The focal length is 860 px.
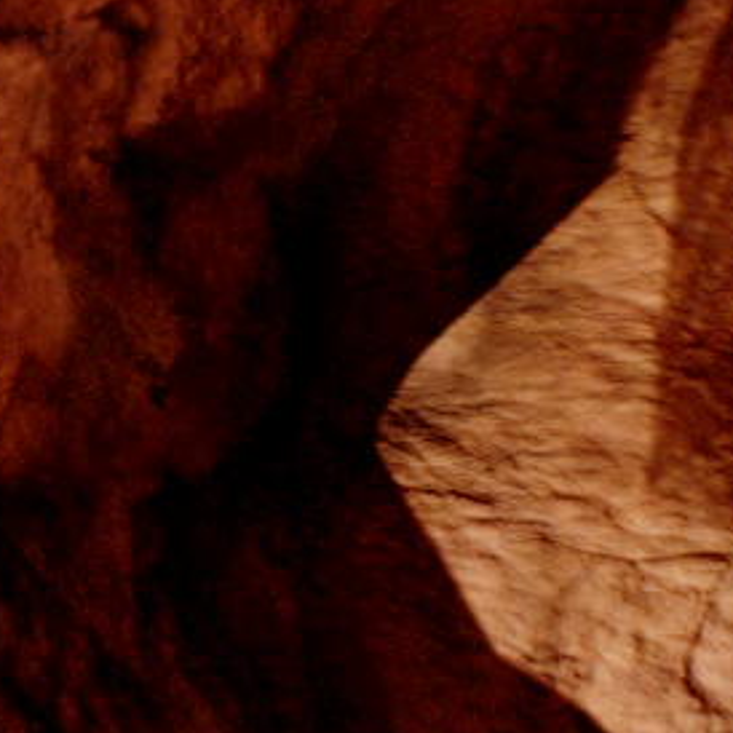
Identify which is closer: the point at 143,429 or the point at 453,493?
the point at 453,493

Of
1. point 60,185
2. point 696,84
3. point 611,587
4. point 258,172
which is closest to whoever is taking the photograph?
point 611,587

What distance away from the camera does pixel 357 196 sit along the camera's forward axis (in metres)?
3.18

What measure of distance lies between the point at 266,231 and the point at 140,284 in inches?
20.7

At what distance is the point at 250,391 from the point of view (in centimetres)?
323

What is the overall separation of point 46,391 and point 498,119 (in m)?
1.81

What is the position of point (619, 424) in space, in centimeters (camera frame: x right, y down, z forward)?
(62, 14, 241)

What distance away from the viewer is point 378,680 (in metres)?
2.82

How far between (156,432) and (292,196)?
1025mm

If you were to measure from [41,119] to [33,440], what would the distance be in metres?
1.20

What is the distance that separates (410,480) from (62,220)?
57.6 inches

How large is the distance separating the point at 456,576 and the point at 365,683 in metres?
0.52

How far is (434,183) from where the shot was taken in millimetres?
3019

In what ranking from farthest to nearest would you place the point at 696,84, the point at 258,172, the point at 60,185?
the point at 258,172, the point at 60,185, the point at 696,84

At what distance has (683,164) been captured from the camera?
8.57 feet

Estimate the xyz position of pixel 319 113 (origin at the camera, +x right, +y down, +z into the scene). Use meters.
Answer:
(-0.19, -0.97, 3.25)

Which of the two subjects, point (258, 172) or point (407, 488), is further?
point (258, 172)

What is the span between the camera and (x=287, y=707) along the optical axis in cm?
299

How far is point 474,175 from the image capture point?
2.95 meters

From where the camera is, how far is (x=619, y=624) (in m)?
2.38

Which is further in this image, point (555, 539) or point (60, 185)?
point (60, 185)

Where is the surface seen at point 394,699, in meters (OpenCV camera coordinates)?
(0.06, 1.01, 2.78)

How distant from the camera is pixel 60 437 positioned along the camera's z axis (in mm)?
3036
